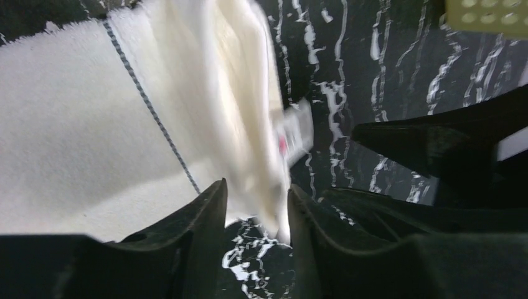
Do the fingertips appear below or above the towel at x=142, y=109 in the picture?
Below

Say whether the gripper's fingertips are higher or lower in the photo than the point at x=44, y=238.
Higher

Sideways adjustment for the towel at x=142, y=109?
Left by 0.06 m

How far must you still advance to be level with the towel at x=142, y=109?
0.03 m

